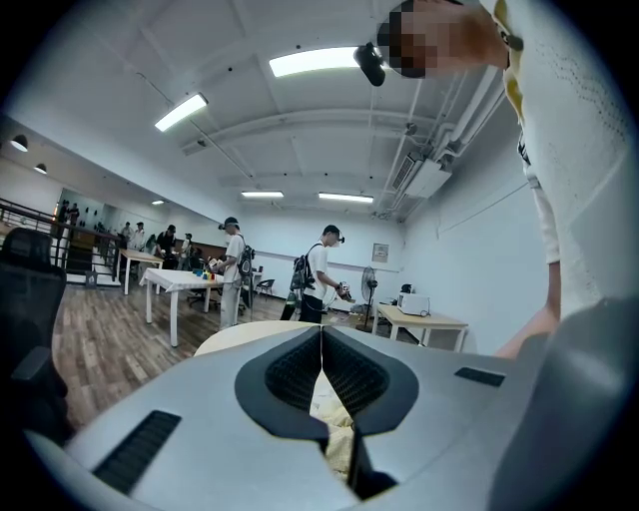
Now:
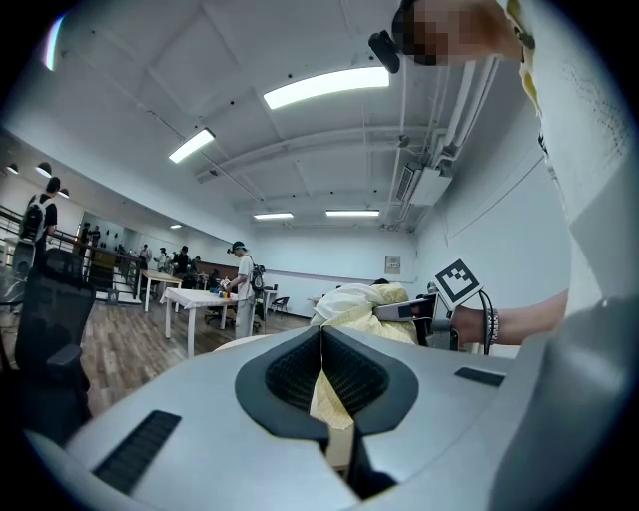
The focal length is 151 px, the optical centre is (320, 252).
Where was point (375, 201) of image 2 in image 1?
[370, 187]
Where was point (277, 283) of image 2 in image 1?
[262, 265]
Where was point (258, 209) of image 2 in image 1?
[246, 185]
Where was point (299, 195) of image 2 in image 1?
[291, 174]
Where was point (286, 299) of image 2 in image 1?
[271, 282]
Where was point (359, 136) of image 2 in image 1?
[364, 118]
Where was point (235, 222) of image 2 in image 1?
[220, 198]
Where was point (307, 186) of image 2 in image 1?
[301, 165]
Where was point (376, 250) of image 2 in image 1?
[365, 237]
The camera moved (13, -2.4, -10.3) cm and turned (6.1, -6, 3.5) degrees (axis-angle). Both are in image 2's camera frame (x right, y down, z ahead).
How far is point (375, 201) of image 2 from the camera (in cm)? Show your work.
In image 1: (370, 187)
Lens distortion: small
Corrected for the turn = (370, 187) rotated by (-6.1, 6, -3.5) degrees = (382, 200)
Shift in x = 382 − 375 = 7 px, too small to triangulate
Estimated depth ≈ 426.6 cm
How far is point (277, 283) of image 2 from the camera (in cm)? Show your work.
In image 1: (262, 265)
Lens distortion: small
Corrected for the turn = (262, 265) rotated by (-6.1, 6, -3.5) degrees = (280, 284)
Shift in x = 280 − 277 = 3 px, too small to triangulate
Estimated depth ≈ 621.1 cm
